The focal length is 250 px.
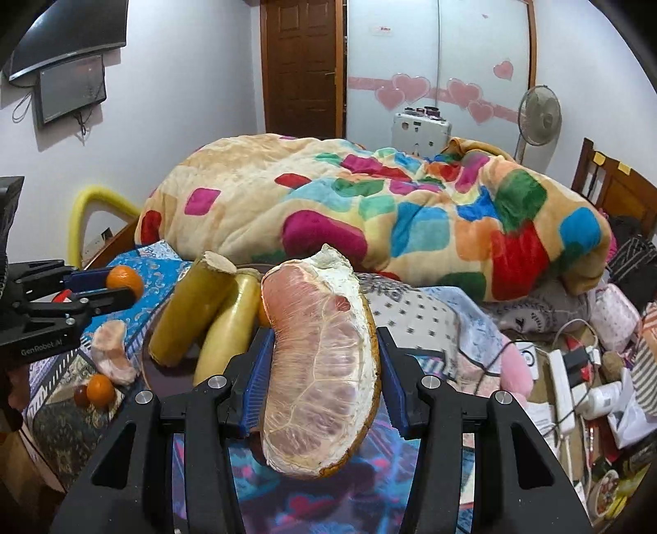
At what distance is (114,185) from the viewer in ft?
3.248

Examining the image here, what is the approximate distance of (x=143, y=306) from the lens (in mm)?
268

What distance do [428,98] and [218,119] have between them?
1713mm

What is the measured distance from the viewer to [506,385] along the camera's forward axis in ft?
1.039

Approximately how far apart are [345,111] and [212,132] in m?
1.097

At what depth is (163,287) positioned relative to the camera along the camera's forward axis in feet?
0.966

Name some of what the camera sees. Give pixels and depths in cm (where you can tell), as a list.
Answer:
- large peeled pomelo wedge (322,362): 9.8 cm
- plate (150,364): 18.3 cm
- dark round fruit (80,397)

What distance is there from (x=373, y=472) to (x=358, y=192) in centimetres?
56.1

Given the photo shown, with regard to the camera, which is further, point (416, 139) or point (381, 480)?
point (416, 139)

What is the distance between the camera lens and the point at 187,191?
1.962 feet

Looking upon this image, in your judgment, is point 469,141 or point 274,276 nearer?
point 274,276

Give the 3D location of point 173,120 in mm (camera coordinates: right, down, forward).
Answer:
(-1010, -1036, 1290)

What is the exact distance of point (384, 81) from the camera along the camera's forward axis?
144.8 cm

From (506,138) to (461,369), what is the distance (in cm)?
200.1

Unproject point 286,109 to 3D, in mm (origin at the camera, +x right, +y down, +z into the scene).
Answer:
(-356, -1701, 2252)

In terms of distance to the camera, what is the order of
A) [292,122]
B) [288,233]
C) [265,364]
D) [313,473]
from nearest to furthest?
[313,473], [265,364], [288,233], [292,122]

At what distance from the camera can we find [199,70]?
1324mm

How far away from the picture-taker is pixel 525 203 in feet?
1.311
